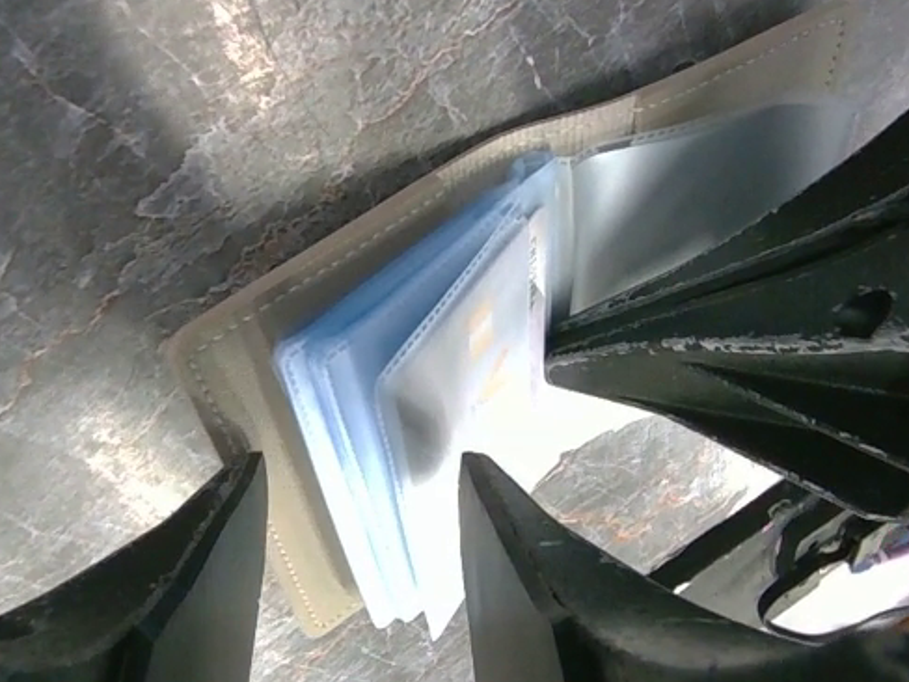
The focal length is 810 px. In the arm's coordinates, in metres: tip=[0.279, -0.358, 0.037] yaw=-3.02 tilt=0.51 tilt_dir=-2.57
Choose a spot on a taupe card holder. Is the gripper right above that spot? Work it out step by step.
Taupe card holder: pixel (779, 68)
Going straight down, the gripper lands at: (357, 463)
Offset right in the image ≈ 0.117 m
Offset up in the image ≈ 0.049 m
Image right, in the arm's axes = (cos(yaw), sin(yaw)) = (cos(-3.02), sin(-3.02)) = (-0.993, -0.121)
Image up, in the arm's axes = (-sin(yaw), cos(yaw)) = (0.121, -0.993)
Move = offset right * image right + offset up * image up = 0.117 * (-0.993, -0.121) + 0.049 * (0.121, -0.993) = (-0.110, -0.063) m
Target = tip + move = (0.279, -0.358) + (-0.110, -0.063) = (0.169, -0.421) m
Distance to move = sqrt((-0.110)^2 + (-0.063)^2) = 0.127 m
Lined up (within 0.02 m)? 0.127 >= 0.02, so no
